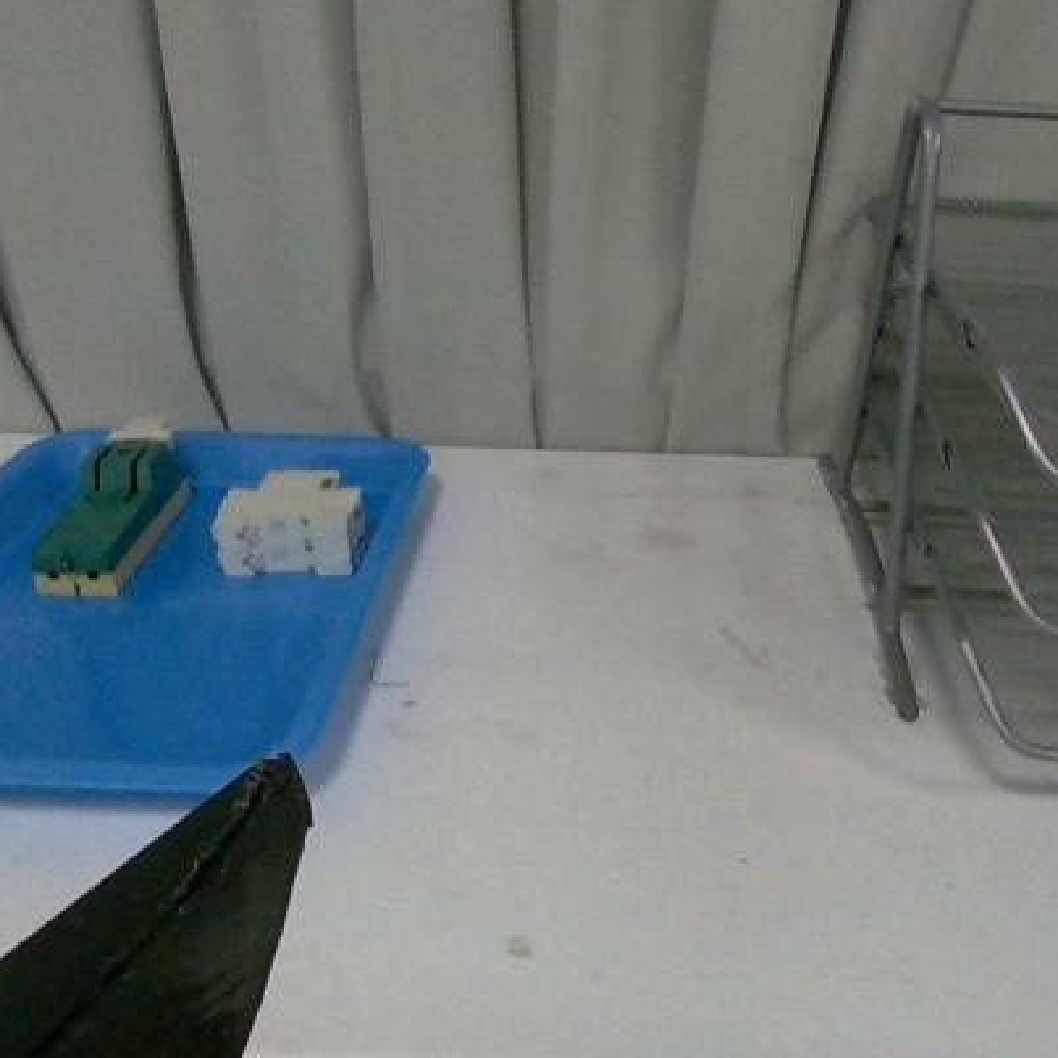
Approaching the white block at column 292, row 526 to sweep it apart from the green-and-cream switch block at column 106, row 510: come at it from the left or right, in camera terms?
left
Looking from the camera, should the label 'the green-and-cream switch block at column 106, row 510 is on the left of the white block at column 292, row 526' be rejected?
no
